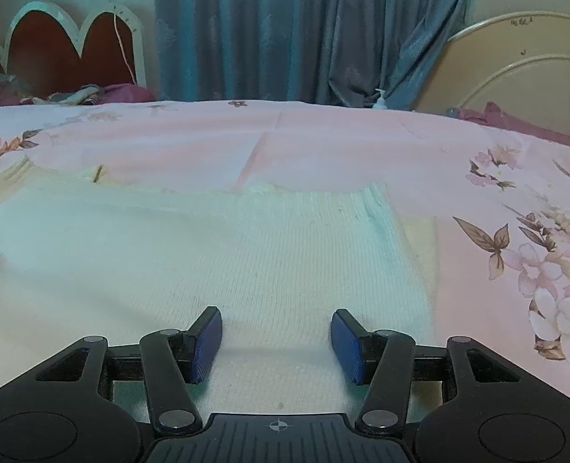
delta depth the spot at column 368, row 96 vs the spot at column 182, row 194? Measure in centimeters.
109.4 cm
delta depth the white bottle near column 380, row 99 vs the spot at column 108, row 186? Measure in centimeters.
94.9 cm
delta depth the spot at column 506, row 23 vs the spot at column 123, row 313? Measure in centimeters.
88.9 cm
